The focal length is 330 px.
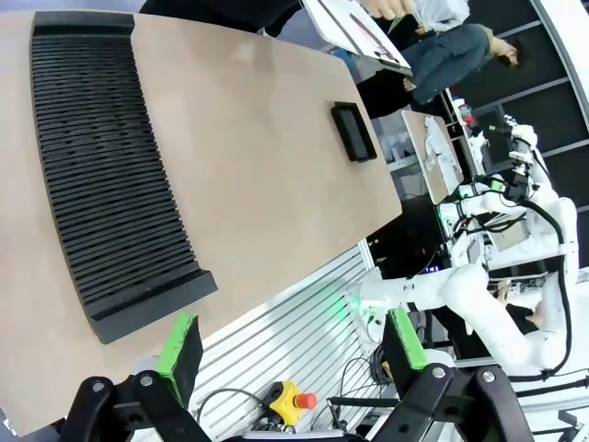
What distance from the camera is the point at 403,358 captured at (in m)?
0.114

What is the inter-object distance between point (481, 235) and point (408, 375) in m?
2.820

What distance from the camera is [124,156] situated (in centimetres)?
42.0

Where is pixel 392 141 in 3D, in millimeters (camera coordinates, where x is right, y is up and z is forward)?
(710, 611, 2291)

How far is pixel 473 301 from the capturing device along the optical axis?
793 mm

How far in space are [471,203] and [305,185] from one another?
1.547 metres

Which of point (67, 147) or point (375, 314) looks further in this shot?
point (375, 314)

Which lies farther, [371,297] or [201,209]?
[371,297]

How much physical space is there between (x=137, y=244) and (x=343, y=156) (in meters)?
0.648

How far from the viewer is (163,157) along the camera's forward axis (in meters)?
0.493

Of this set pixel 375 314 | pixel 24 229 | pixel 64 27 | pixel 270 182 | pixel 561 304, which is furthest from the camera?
pixel 375 314

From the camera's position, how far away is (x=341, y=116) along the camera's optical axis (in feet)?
3.100

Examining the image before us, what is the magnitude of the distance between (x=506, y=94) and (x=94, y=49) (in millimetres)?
4867

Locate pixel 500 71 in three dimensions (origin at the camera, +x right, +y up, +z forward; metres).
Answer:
(2.829, 2.122, 3.623)

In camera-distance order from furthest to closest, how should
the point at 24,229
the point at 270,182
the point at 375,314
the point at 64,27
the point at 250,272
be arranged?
1. the point at 375,314
2. the point at 270,182
3. the point at 250,272
4. the point at 64,27
5. the point at 24,229

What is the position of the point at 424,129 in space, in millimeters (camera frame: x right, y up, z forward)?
(883, 654, 2081)

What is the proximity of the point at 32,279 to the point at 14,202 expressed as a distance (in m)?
0.097

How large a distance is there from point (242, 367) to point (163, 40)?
0.690 metres

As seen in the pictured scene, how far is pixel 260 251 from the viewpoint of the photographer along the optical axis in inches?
23.68

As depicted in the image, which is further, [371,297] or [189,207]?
[371,297]

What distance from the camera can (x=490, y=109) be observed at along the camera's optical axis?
391.8cm

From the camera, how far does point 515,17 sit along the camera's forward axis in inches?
120.81

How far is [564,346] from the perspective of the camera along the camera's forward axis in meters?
0.663
